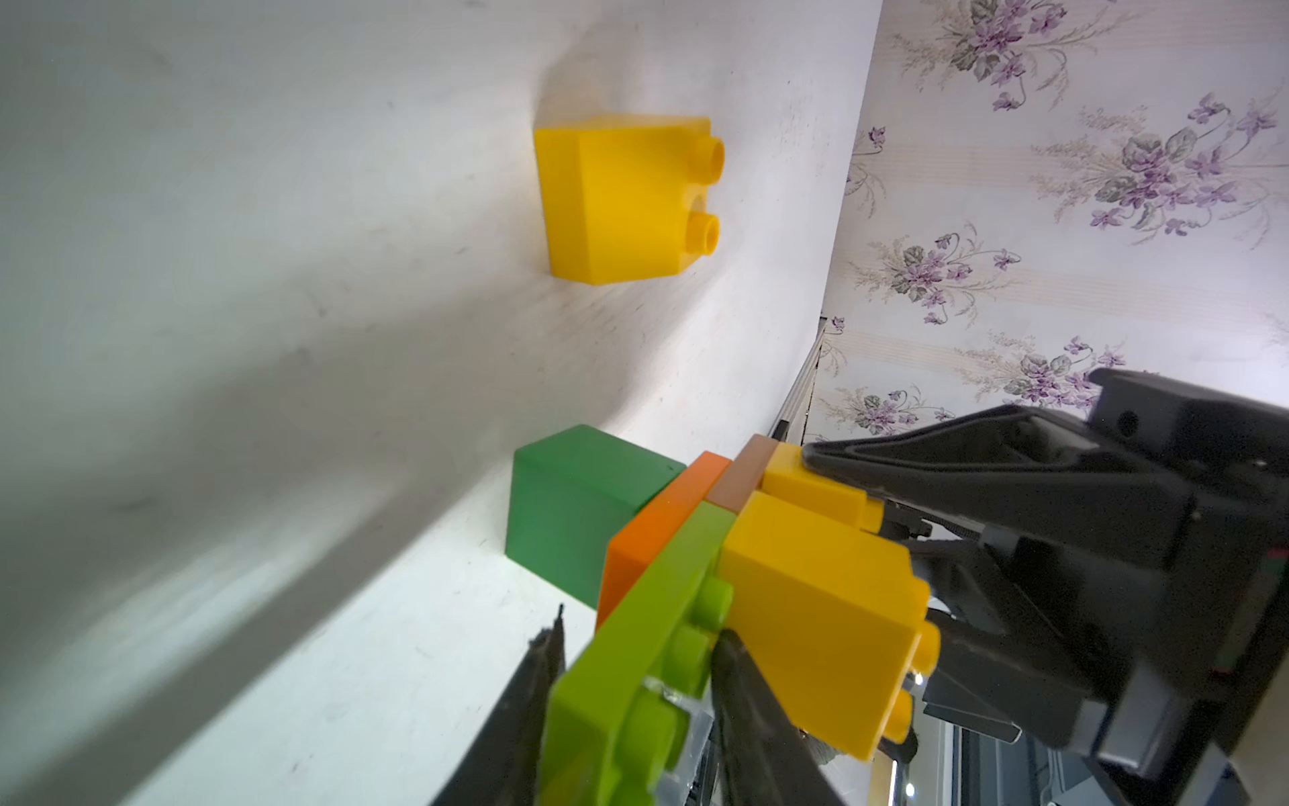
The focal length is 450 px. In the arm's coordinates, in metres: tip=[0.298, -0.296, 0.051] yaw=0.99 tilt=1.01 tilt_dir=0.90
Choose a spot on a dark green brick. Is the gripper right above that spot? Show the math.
Dark green brick: at (571, 510)
Spot straight below the gripper: (474, 549)
Gap right in the picture ~ 0.019 m
Gap up in the picture ~ 0.006 m
Picture right, in the arm's axes = (cos(yaw), sin(yaw)) = (cos(0.99), sin(0.99)) = (0.549, 0.836)
Picture up, in the arm's axes = (-sin(yaw), cos(yaw)) = (-0.836, 0.549)
Move = gap right * picture right + gap up * picture up = 0.019 * (0.549, 0.836) + 0.006 * (-0.836, 0.549) = (0.005, 0.019) m
Target = tip + move = (0.298, -0.296) + (0.005, 0.019) = (0.303, -0.277) m
Length of the move = sqrt(0.005**2 + 0.019**2) = 0.01965 m
Lined up (within 0.02 m)? 0.01965 < 0.02, so yes
